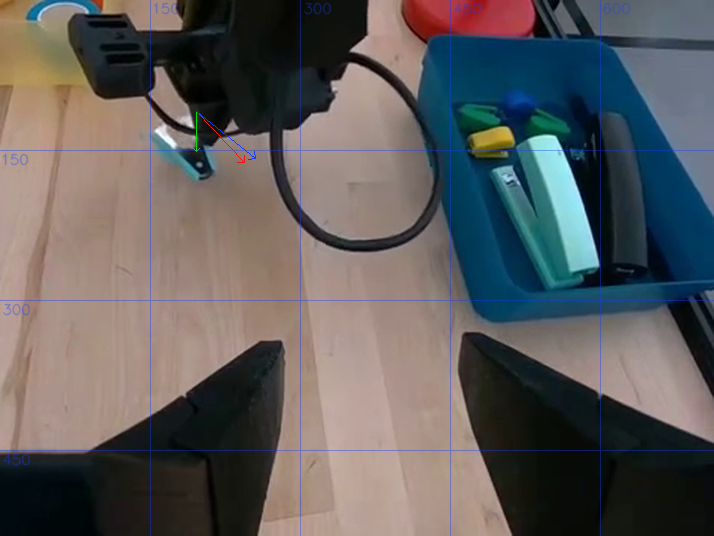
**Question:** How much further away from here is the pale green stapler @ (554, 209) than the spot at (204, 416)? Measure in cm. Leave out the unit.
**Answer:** 31.3

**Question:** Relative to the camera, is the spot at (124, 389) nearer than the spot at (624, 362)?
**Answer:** yep

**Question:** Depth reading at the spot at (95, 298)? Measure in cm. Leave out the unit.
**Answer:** 32.7

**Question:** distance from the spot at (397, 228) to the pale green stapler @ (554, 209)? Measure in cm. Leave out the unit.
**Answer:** 12.0

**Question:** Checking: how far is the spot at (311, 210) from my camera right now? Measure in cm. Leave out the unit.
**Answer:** 39.8

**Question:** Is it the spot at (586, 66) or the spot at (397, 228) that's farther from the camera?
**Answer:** spot at (586, 66)

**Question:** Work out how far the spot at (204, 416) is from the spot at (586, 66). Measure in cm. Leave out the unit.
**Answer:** 52.7

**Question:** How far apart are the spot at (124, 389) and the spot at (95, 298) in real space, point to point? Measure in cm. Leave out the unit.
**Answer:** 7.0

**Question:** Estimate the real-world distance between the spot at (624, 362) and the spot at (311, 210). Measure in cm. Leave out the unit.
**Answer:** 27.1

